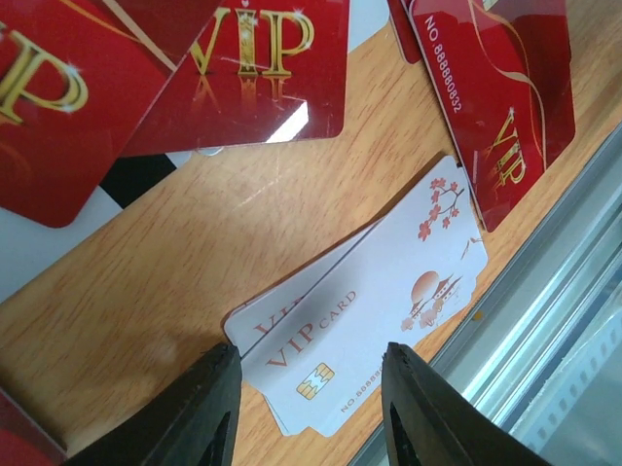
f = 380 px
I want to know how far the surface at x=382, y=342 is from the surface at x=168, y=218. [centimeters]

That's roughly 8.3 cm.

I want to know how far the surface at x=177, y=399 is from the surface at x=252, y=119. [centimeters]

That's roughly 5.4 cm.

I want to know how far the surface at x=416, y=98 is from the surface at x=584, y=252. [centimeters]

That's roughly 14.8 cm.

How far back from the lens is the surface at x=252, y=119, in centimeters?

The camera is 7.7 cm from the surface at x=252, y=119.

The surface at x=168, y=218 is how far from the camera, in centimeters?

It's 7.6 cm away.

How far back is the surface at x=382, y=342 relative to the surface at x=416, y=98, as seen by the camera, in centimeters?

2.8 cm behind.

